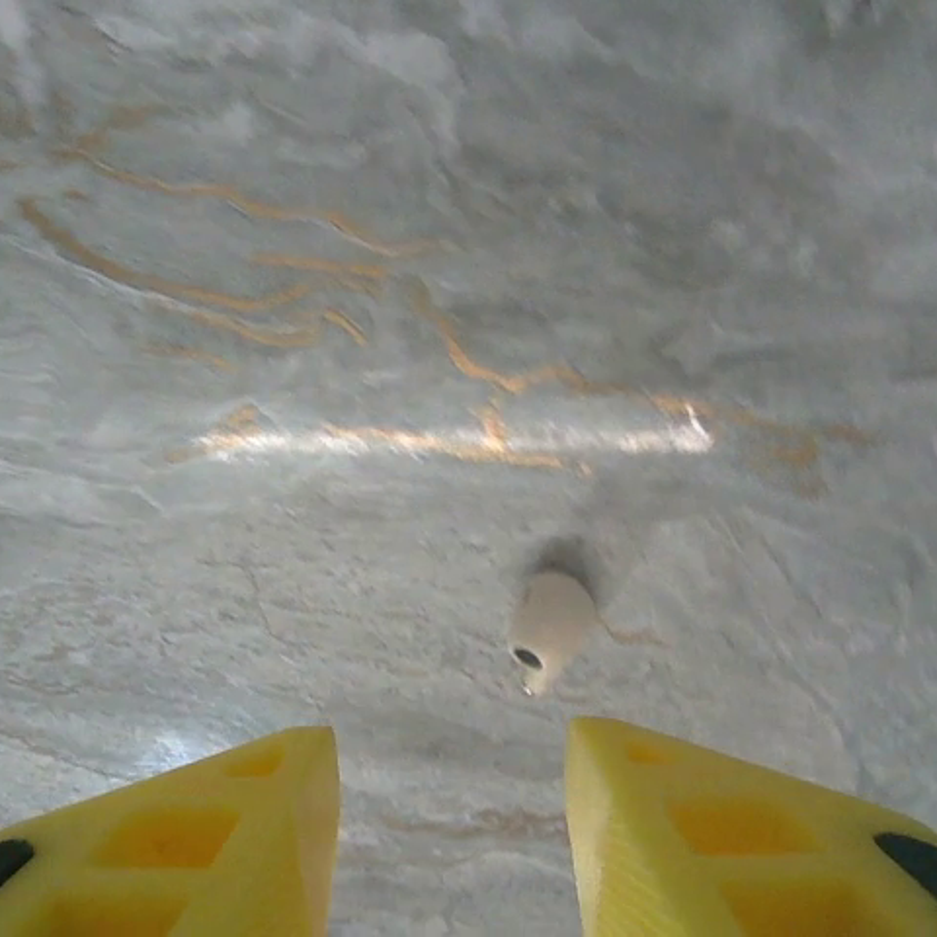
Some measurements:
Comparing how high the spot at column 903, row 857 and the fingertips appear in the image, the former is lower.
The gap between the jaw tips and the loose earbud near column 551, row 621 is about 0.06 m.
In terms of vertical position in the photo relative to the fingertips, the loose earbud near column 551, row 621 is further up.
